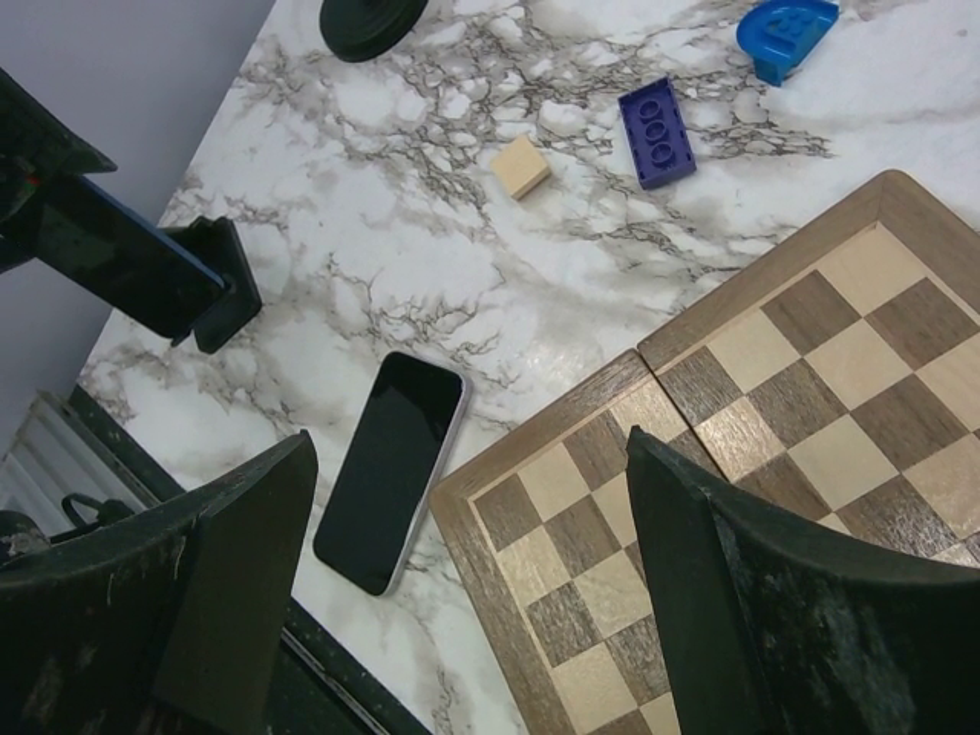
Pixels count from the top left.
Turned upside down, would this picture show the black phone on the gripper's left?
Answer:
No.
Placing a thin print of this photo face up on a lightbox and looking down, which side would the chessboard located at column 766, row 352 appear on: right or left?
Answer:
Right.
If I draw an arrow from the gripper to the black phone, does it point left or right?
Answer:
Left.
